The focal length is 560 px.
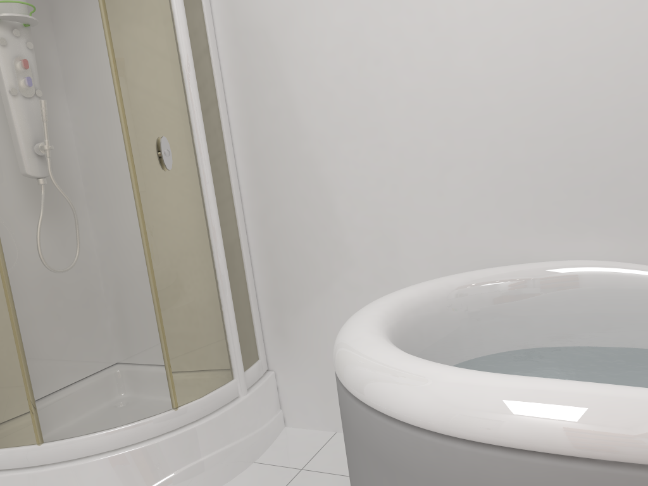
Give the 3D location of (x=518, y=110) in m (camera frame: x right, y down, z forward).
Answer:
(0.58, -0.39, 1.66)

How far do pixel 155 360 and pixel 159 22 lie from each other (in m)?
1.45

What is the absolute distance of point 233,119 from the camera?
2.13 metres

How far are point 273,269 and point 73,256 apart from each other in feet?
3.17

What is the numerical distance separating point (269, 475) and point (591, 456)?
1401mm

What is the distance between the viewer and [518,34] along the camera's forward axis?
5.33 feet

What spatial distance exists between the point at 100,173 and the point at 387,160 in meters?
1.35

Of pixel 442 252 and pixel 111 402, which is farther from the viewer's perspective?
pixel 111 402

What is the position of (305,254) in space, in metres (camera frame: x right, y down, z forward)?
(-0.07, 0.04, 2.09)

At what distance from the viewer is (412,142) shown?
1826mm

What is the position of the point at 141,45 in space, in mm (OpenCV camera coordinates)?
(-566, -614, 1741)

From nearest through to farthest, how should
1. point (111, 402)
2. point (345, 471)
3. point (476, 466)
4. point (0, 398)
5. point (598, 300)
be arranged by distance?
point (476, 466) < point (598, 300) < point (0, 398) < point (345, 471) < point (111, 402)

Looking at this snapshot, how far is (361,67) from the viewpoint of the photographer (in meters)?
1.86

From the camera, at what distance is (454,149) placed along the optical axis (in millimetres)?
1767

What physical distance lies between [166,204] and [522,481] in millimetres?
1360

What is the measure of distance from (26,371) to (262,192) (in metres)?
0.98

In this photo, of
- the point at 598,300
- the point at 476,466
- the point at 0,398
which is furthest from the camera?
the point at 0,398

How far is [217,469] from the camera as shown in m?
1.88

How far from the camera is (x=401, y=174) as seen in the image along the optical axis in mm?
1862

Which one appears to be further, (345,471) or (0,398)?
(345,471)

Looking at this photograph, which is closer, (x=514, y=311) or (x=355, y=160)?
(x=514, y=311)

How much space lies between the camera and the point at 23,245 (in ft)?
7.47

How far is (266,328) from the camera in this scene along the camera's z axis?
2.23 meters
